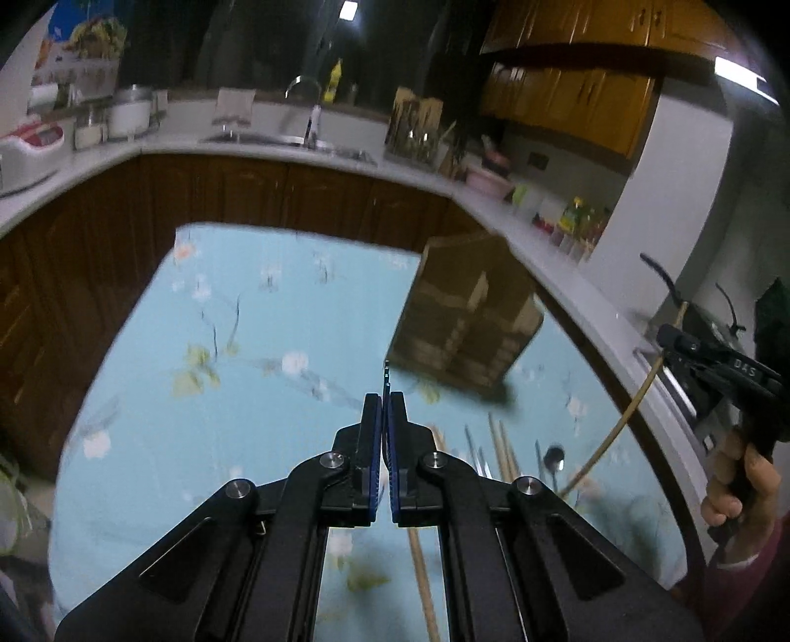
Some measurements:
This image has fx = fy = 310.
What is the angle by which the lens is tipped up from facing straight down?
About 55°.
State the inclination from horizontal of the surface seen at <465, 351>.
About 90°.
